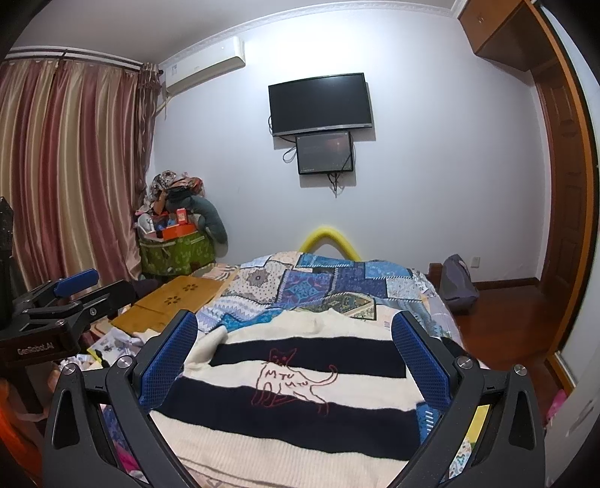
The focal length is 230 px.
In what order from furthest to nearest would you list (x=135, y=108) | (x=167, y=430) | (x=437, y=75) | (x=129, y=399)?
(x=135, y=108), (x=437, y=75), (x=167, y=430), (x=129, y=399)

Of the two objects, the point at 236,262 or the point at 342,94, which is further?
the point at 236,262

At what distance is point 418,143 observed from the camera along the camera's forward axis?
54.13 inches

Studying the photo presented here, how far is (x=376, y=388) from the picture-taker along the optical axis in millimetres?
337

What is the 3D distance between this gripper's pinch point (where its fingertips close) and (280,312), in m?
0.549

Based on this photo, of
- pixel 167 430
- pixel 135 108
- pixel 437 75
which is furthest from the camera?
pixel 135 108

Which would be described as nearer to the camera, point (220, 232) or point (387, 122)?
point (387, 122)

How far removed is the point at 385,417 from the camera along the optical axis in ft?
0.845

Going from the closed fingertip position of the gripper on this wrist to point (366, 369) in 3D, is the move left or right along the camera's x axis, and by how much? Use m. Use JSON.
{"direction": "right", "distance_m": 0.139}

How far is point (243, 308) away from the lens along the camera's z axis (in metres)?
0.799

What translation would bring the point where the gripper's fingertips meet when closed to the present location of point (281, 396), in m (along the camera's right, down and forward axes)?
(-0.018, 0.184, 0.169)

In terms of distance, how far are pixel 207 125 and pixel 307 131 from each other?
92.4 cm

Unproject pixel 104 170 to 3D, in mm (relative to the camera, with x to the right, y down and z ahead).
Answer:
(-1573, -652, 1378)

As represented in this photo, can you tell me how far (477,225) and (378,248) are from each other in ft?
2.853

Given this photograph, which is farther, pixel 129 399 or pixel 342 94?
pixel 342 94

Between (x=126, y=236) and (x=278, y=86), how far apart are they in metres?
1.766

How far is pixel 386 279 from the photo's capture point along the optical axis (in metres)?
0.846

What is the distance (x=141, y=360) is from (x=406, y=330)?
0.116 meters

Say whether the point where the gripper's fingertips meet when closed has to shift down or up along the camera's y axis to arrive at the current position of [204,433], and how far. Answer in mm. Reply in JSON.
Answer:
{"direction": "down", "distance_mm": 216}

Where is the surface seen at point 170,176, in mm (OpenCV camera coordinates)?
(-1075, -633, 1768)

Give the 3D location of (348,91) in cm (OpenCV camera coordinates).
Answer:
(39.7, -111.9, 133.5)

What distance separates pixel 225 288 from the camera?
934 millimetres

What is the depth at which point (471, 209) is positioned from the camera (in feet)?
4.549

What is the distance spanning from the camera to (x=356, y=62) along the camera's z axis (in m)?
1.294

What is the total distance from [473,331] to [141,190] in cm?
296.2

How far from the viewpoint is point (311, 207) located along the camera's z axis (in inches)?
68.19

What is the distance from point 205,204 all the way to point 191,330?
6.091ft
